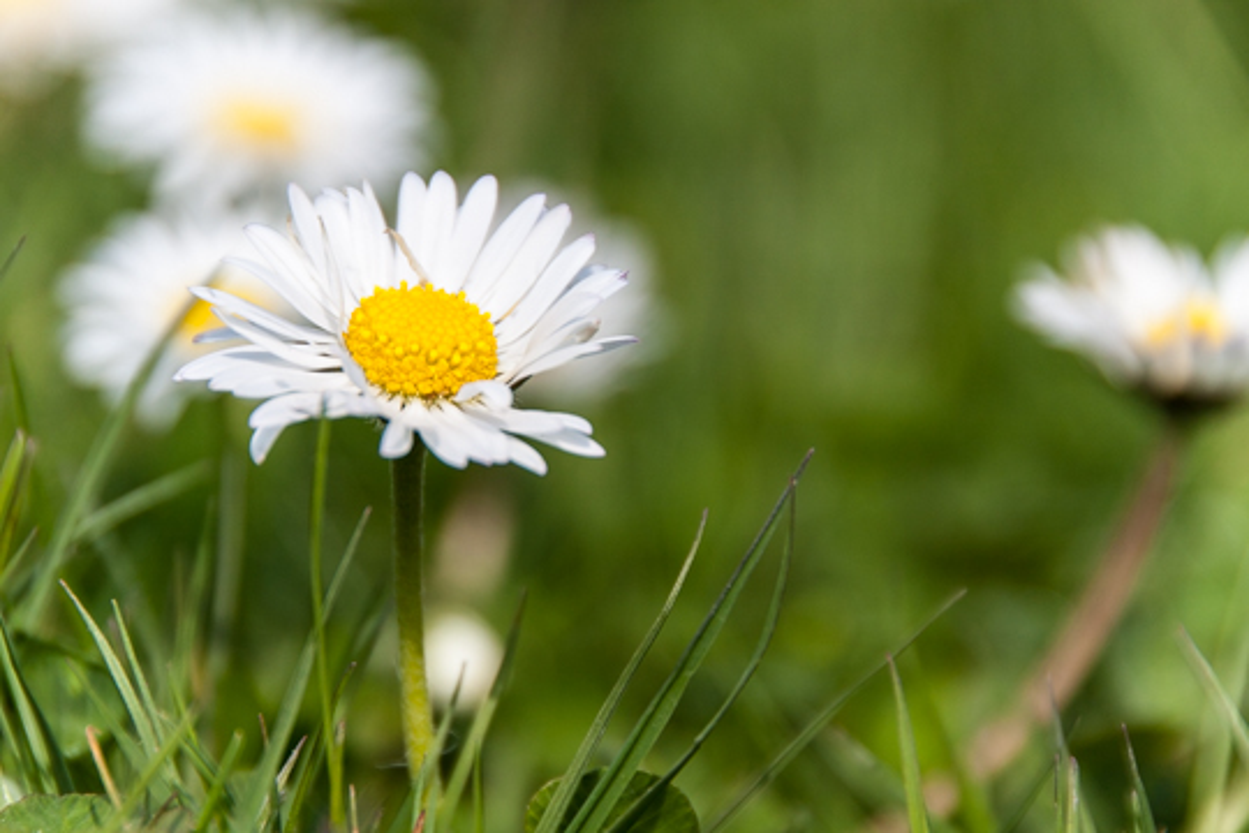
the brown stem seen at (1085, 618) depth value: 12.8 cm.
true distance the yellow disc floret seen at (422, 341) to the blade of grass seen at (91, 480): 2.4 cm.
the white daisy flower seen at (415, 322) z-depth: 9.1 cm.
measured depth of the yellow disc floret seen at (422, 341): 9.0 cm.
